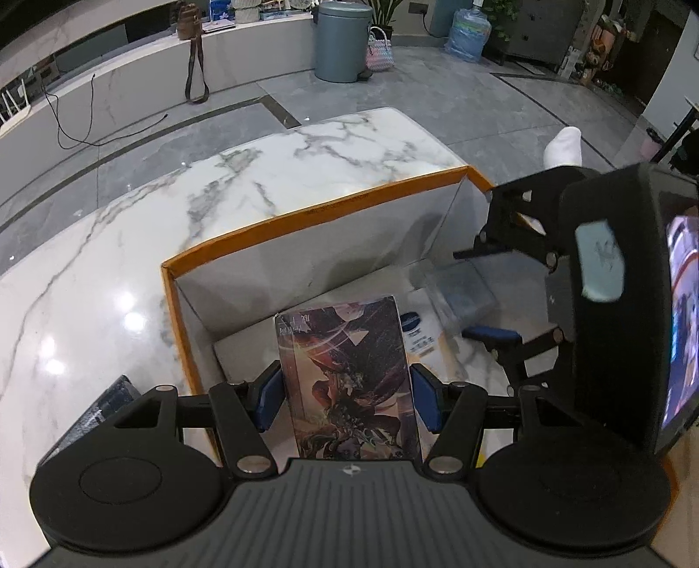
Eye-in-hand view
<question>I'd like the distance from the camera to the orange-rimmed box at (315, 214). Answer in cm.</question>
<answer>18.1</answer>
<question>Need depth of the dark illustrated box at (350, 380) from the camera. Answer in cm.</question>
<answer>14.0</answer>
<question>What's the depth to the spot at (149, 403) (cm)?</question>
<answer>8.0</answer>
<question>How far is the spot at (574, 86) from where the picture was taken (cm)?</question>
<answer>217.6</answer>
